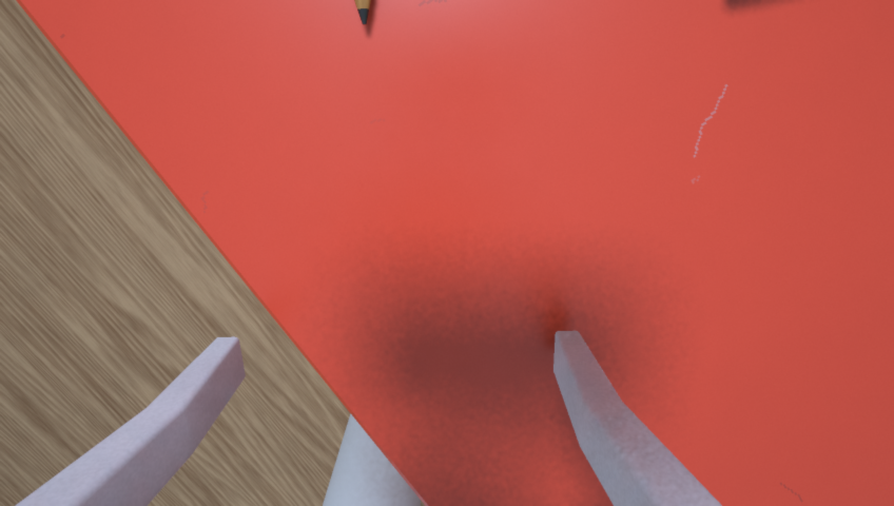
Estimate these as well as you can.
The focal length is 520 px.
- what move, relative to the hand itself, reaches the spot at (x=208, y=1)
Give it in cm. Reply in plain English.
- That's 4.0 cm to the left, 8.4 cm up and 0.8 cm forward.
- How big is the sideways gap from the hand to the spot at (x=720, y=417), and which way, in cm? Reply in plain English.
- Close to 9.1 cm to the right.
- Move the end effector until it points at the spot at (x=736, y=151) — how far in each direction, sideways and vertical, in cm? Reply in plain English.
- Slide 8.2 cm to the right and 5.2 cm up.
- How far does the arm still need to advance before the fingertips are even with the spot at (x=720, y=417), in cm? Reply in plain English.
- Estimated 0.6 cm.
